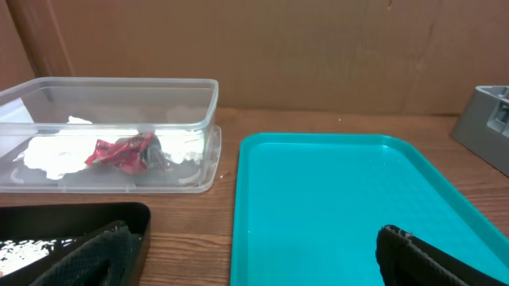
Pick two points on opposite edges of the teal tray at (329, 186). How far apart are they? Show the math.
Actual size ≈ 30.3 cm
Opposite edges: (235, 209), (476, 209)
Size in pixels = 476 - 235 = 241 px
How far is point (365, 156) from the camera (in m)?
0.441
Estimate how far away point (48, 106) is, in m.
0.440
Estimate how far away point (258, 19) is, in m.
0.511
